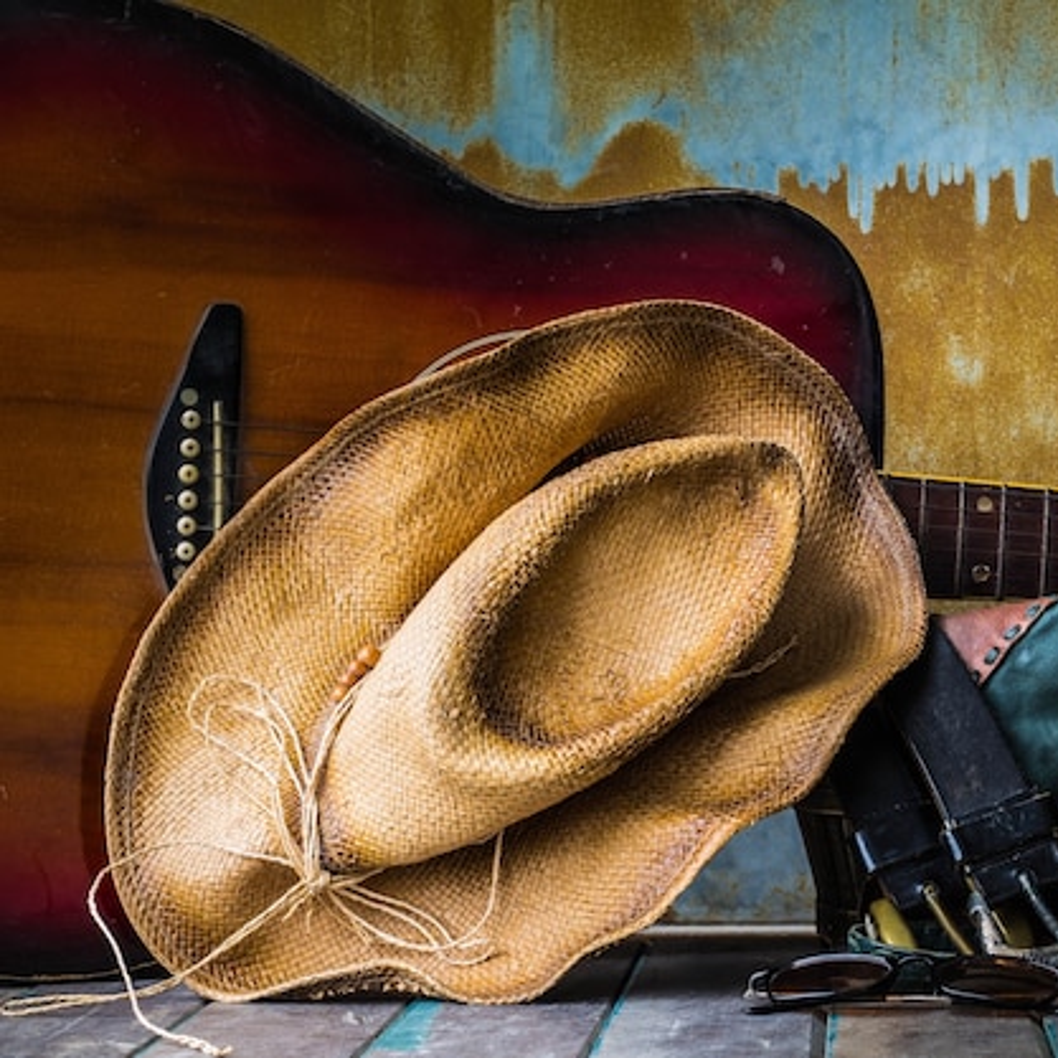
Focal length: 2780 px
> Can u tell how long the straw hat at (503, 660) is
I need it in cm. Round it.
37
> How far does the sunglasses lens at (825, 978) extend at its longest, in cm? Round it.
5
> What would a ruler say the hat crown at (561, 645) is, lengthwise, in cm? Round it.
25
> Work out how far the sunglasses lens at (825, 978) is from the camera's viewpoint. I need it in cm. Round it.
114
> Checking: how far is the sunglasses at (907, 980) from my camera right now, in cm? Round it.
115
